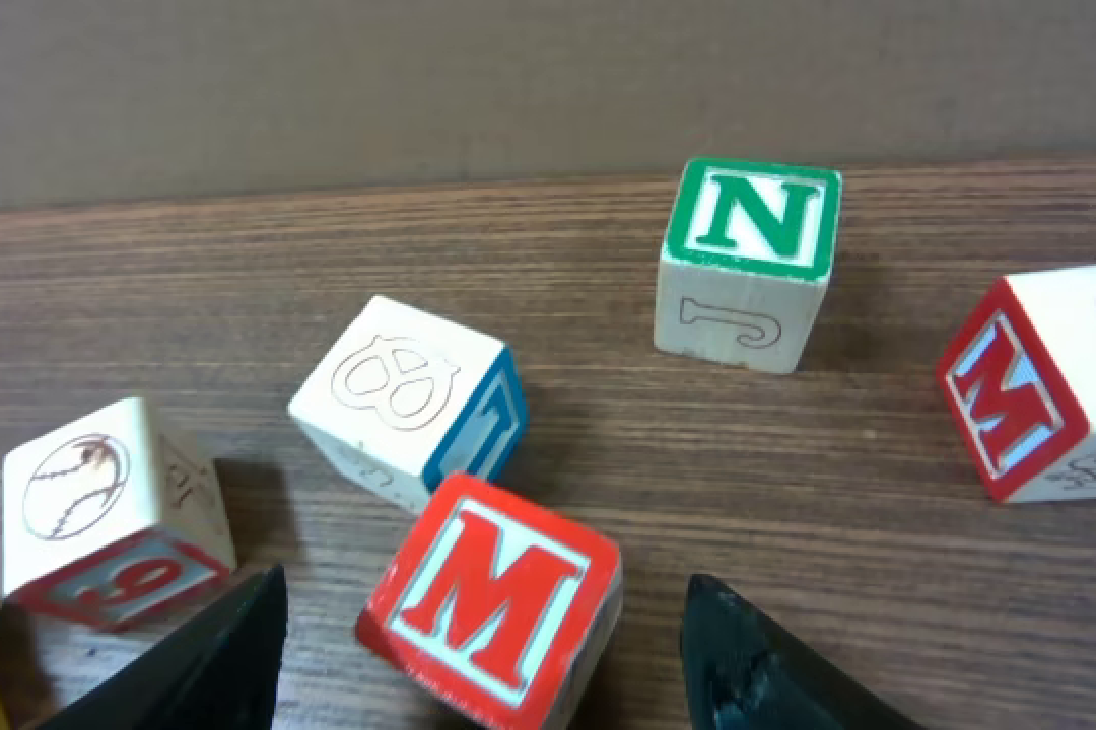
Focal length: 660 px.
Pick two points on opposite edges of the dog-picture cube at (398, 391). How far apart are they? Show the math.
True size ≈ 4.1 cm
Opposite edges: (333, 345), (502, 465)
Size in pixels = √((502 − 333)² + (465 − 345)²) = 207 px
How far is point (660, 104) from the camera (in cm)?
16.5
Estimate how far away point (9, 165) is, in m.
0.211
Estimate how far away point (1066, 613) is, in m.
0.106
